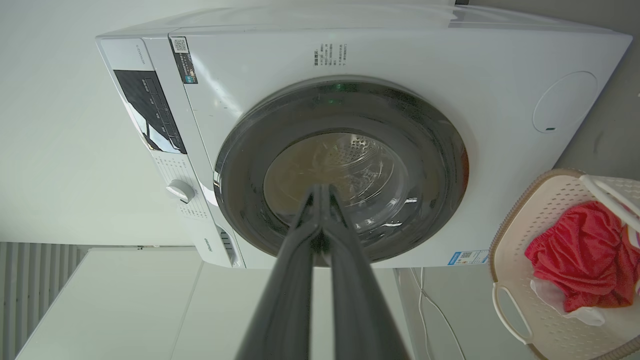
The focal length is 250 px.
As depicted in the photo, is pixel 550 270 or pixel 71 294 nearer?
pixel 550 270

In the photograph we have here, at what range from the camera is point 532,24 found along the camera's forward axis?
0.342m

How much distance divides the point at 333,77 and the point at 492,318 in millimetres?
858

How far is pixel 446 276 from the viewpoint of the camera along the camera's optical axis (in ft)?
3.318

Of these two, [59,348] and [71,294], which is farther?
[71,294]

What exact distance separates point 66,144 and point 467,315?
6.000 ft

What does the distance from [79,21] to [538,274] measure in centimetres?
146.4

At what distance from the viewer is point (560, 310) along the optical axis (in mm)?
409

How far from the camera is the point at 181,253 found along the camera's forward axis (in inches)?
58.17

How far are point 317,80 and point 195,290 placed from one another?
1.318m

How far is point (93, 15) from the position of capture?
800 millimetres

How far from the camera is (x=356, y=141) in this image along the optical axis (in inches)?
19.38

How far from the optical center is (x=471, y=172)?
493mm

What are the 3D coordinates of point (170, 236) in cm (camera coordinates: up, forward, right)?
(-36.9, 151.1, -90.1)

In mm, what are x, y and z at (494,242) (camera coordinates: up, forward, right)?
(-138, 506, 370)

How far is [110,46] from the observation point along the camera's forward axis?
363 mm

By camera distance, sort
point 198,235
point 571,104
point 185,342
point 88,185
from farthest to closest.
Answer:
point 88,185 → point 185,342 → point 198,235 → point 571,104

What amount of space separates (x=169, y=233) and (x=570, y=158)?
1.774 meters

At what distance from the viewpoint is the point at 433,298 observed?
1142 millimetres

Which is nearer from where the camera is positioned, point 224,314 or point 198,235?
point 198,235

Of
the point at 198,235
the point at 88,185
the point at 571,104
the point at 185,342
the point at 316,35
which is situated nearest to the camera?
the point at 316,35

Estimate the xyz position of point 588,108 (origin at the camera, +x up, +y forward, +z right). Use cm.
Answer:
(11.9, 41.1, 47.8)

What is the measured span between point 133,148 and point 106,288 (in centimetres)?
83.3
